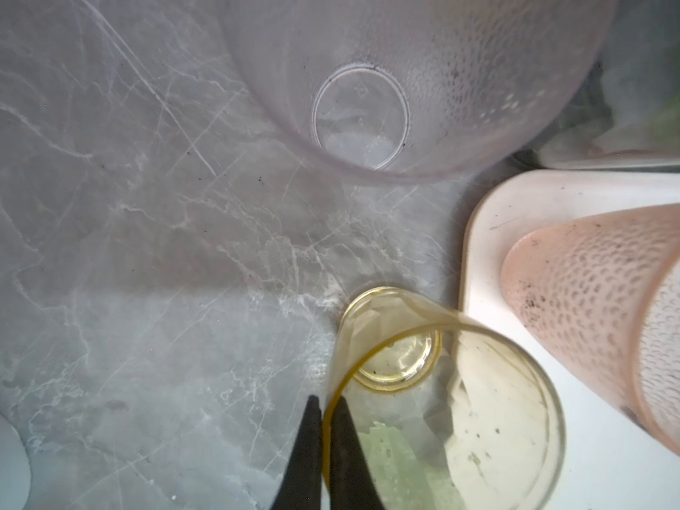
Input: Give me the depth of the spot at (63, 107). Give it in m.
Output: 0.142
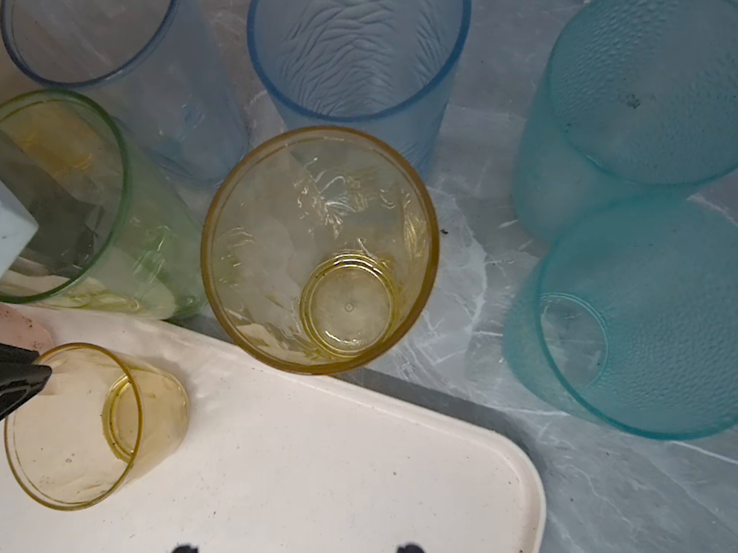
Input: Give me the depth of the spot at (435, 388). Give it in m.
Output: 0.297
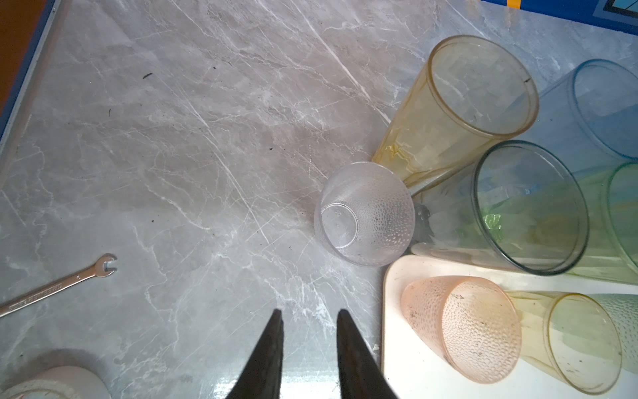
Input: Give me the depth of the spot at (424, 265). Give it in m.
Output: 0.267
